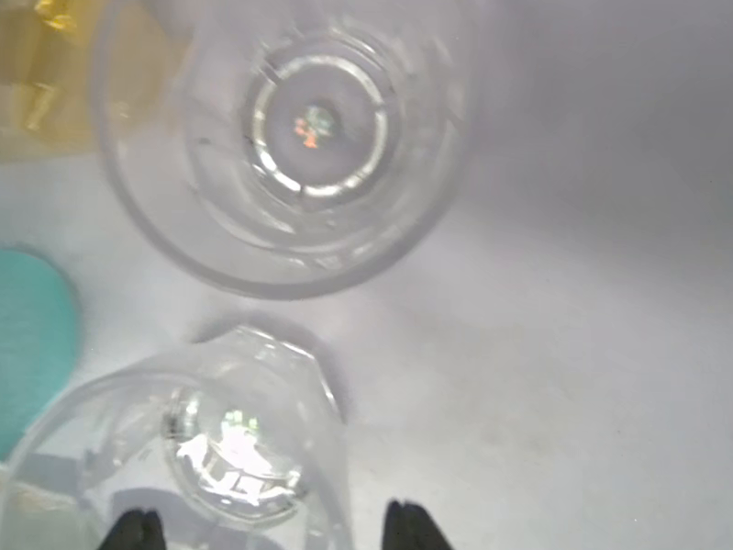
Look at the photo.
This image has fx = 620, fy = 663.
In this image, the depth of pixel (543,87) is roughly 20.6 cm.
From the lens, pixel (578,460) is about 22.1 cm away.
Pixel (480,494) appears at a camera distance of 22.4 cm.
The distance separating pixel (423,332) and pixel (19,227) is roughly 15.4 cm.
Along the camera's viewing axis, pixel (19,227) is 21.8 cm out.
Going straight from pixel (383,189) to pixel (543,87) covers 6.0 cm.
